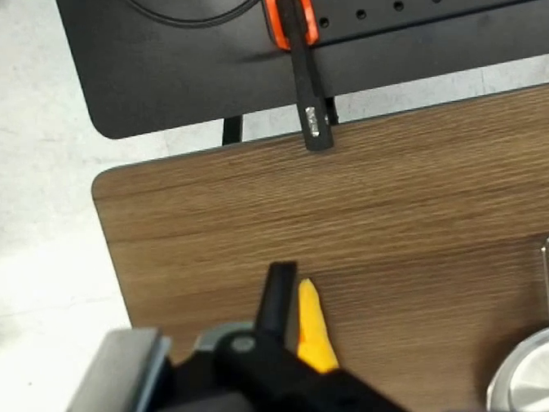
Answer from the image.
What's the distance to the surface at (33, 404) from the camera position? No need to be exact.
About 139 centimetres.
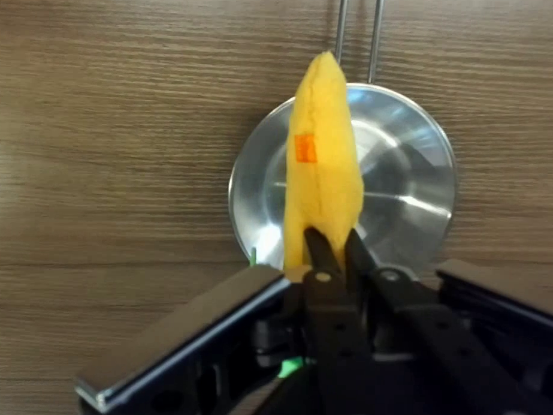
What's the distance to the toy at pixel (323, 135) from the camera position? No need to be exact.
About 16 centimetres.
